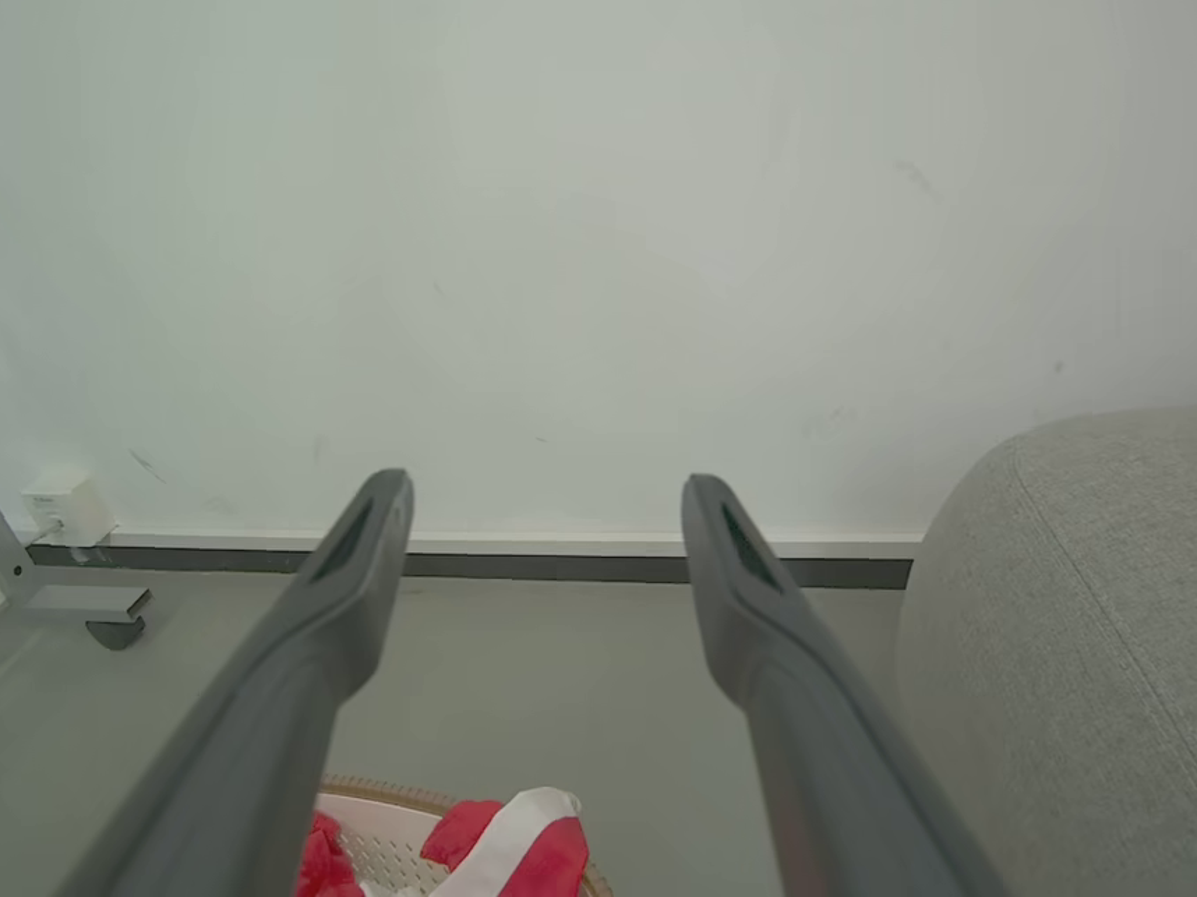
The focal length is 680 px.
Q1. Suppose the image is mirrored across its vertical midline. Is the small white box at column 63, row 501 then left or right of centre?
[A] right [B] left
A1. A

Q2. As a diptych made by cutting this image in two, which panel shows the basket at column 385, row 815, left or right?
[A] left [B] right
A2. A

